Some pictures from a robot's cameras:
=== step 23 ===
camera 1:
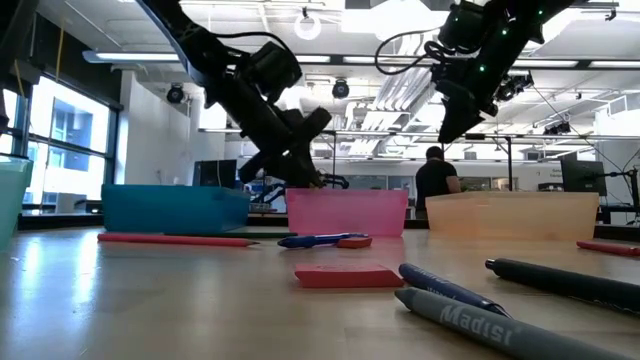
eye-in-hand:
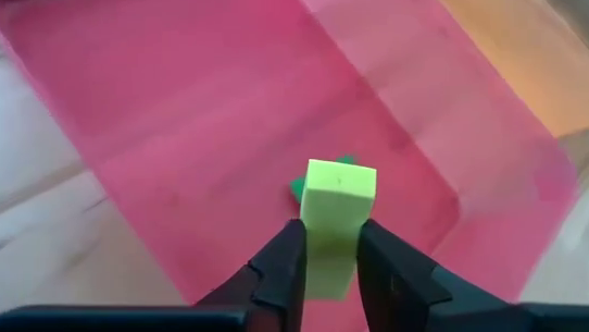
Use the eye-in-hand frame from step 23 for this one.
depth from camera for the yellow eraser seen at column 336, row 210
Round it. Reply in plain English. I'd estimate 10 centimeters.
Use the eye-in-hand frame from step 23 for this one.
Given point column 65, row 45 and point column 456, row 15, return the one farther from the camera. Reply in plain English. Point column 456, row 15 is further.
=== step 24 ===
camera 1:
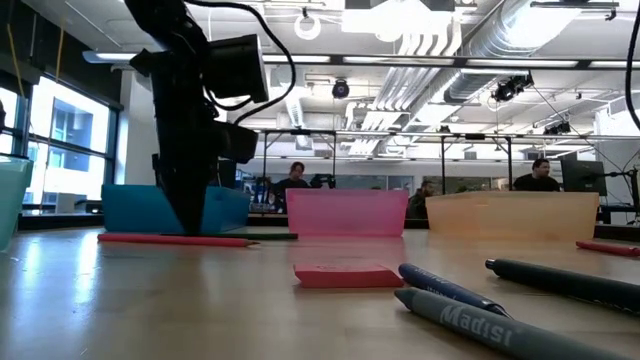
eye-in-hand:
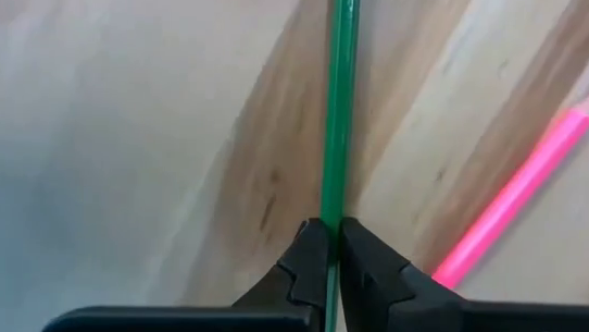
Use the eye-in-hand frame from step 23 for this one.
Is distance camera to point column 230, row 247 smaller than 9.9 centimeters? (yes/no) No
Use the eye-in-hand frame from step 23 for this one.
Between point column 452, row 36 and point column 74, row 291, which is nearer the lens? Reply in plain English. Point column 74, row 291 is in front.
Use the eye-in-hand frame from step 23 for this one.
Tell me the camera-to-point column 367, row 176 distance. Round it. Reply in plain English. The camera is 10 centimeters from point column 367, row 176.
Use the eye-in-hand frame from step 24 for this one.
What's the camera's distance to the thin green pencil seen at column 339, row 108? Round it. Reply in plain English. 10 centimeters, roughly.
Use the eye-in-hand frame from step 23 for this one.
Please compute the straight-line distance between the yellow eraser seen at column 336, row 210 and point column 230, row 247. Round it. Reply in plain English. Close to 9 centimeters.
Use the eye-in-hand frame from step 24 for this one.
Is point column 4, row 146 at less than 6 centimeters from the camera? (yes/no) No
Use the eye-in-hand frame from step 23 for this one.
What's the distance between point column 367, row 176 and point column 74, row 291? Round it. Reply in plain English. Looks like 13 centimeters.
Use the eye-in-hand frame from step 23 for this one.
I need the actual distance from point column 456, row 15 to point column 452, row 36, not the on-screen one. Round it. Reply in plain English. Somewhere around 14 centimeters.
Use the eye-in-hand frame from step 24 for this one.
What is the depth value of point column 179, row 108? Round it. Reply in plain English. I'd estimate 10 centimeters.
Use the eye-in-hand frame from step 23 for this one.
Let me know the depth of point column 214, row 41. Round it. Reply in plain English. About 21 centimeters from the camera.
